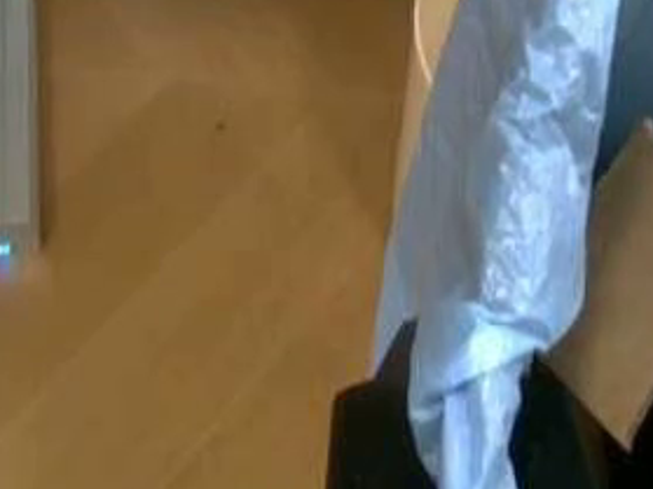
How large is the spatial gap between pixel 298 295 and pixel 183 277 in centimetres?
12.3

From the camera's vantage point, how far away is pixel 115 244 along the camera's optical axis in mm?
835

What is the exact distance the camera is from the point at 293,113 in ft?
3.036

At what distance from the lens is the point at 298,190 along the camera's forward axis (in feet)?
2.911

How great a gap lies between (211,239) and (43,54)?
25.7 centimetres

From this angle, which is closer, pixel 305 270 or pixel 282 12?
pixel 305 270

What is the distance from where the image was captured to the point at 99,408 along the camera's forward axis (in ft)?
2.518

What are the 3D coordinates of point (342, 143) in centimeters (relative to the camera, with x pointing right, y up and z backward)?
(2.1, 8.7, -91.7)

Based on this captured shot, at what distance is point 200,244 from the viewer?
0.847m

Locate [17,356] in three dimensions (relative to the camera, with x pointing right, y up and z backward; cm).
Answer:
(-30.8, -8.6, -77.8)

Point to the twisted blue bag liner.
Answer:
(490, 412)

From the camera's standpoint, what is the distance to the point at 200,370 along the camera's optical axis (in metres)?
0.793

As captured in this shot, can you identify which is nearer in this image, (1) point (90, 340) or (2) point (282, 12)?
(1) point (90, 340)

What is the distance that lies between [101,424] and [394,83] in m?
0.462

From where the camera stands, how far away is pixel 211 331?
0.811m

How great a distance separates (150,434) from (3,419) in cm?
14.0

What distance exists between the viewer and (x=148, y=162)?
2.875 ft
